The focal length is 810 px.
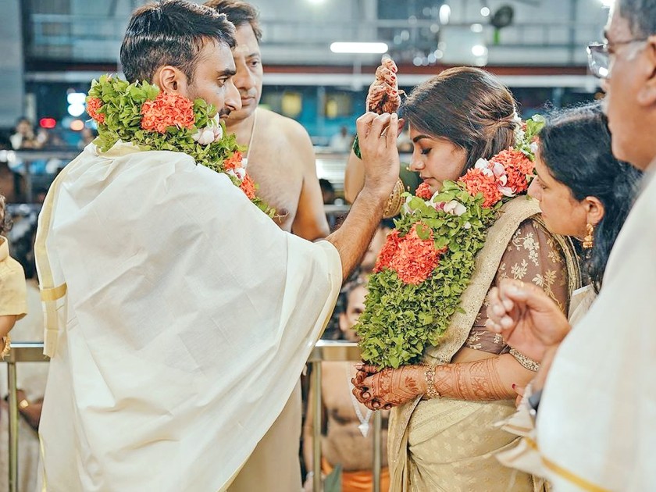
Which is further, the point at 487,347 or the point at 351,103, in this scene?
the point at 351,103

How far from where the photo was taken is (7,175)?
6.20 meters

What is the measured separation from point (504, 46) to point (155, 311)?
621 inches

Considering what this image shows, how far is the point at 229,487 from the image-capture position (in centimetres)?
245

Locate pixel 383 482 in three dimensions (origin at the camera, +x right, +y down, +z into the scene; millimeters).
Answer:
(254, 1074, 3672)

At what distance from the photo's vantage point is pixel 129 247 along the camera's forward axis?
224 centimetres

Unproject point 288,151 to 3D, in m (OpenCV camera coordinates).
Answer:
(-0.16, -0.38, 3.28)

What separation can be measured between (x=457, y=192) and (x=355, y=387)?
0.66 metres

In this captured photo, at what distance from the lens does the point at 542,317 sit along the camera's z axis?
1655 mm

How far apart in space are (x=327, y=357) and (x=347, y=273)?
0.70 meters

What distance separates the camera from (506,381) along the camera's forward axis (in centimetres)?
214

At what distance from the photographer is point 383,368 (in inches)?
93.0

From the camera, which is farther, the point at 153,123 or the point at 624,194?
the point at 153,123

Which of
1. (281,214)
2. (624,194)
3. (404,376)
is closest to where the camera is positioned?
(624,194)

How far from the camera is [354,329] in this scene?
247cm

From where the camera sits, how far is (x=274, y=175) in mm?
3197

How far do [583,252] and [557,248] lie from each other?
8cm

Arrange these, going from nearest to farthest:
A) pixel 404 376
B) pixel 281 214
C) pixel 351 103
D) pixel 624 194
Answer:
pixel 624 194
pixel 404 376
pixel 281 214
pixel 351 103

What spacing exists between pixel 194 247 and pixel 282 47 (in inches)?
589

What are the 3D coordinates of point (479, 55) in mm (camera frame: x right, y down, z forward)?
(2754, -3462, 14648)

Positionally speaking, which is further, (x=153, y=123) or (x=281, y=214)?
(x=281, y=214)

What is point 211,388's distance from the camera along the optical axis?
2.20m

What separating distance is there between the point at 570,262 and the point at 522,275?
14 cm
